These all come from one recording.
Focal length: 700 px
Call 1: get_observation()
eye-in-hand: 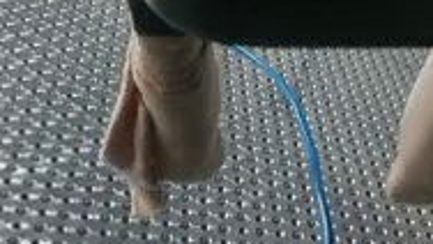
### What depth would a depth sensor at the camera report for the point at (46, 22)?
70.3 centimeters, roughly.

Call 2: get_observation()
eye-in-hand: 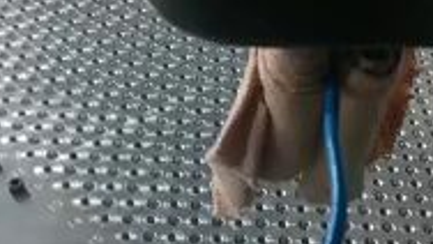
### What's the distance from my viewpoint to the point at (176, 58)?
About 59.3 centimeters.

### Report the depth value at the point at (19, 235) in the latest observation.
Roughly 43.5 centimeters.

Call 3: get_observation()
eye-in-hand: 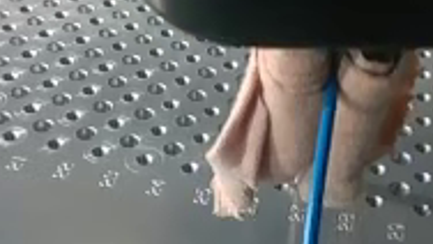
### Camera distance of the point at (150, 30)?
That's 38.5 centimeters.

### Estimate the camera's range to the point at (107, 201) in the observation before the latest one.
Roughly 46.3 centimeters from the viewpoint.

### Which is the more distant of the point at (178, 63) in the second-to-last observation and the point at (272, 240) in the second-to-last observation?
The point at (178, 63) in the second-to-last observation, it's more distant.

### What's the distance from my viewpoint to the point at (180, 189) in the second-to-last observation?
Roughly 47.6 centimeters.

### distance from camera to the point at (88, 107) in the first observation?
I'd estimate 60.5 centimeters.

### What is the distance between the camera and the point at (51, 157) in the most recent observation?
I'd estimate 30.6 centimeters.

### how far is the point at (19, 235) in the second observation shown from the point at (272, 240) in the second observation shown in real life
My estimate is 15.4 centimeters.

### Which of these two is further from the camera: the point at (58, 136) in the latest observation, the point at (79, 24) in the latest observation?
Farther: the point at (79, 24) in the latest observation

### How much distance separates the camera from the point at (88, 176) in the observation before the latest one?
Depth: 47.7 centimeters.

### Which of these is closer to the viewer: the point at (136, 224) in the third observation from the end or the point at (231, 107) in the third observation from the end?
It's the point at (136, 224) in the third observation from the end.

